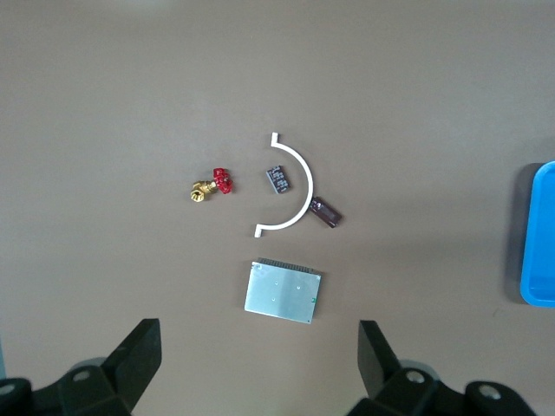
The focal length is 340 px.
- camera-to-surface at (428,201) distance: 625 mm.
- range to the surface at (265,317): 681 mm.
- the surface at (270,211) depth from viewpoint: 652 mm.
- the surface at (90,186) observed depth: 675 mm.
- range to the surface at (244,37): 613 mm.
- the surface at (255,219) range from camera: 657 mm.
- distance camera to the surface at (236,250): 668 mm.
